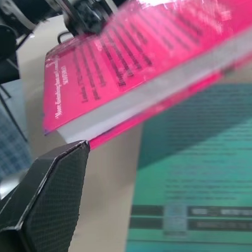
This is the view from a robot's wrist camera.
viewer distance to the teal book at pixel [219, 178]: 25.2 centimetres
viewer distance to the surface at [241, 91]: 32.6 centimetres
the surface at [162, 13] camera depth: 25.9 centimetres
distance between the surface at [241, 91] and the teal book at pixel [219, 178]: 14.0 centimetres
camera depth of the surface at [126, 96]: 20.0 centimetres
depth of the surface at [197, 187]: 25.2 centimetres
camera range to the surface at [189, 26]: 22.0 centimetres
